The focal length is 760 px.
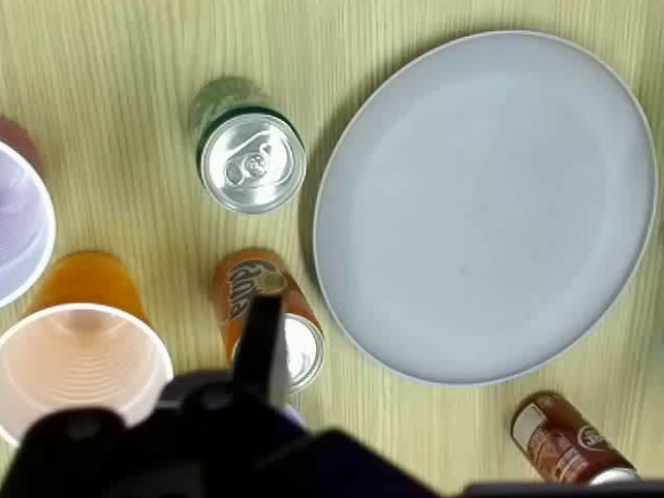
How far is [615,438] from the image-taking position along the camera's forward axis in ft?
2.149

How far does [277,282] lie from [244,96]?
11.5cm

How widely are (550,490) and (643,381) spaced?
1.951 ft

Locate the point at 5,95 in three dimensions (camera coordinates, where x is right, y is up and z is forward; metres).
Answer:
(-0.190, 0.089, 0.444)

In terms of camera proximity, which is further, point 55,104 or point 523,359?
point 523,359

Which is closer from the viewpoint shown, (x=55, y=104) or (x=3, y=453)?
(x=55, y=104)

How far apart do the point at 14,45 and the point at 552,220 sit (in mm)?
379

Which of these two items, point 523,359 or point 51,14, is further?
point 523,359

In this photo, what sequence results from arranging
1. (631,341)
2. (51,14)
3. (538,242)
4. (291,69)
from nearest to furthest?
(51,14), (291,69), (538,242), (631,341)

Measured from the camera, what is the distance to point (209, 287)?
20.37 inches

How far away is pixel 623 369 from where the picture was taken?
630 millimetres

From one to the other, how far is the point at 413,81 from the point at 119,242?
0.219 m

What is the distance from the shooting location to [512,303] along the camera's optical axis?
1.893 feet

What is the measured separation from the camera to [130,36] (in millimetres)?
449

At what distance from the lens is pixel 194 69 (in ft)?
1.524

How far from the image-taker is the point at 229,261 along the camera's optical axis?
0.499 m

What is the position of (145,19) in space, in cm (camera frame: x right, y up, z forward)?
(-11.0, 13.6, 44.8)

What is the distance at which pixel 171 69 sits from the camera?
0.461 meters

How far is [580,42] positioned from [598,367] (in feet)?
0.872

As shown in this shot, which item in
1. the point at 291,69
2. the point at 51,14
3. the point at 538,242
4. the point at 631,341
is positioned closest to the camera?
the point at 51,14

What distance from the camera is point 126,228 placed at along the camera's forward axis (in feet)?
1.606

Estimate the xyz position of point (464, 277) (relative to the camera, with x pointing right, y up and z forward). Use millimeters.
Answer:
(98, -21, 559)

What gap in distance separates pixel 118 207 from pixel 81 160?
1.44 inches
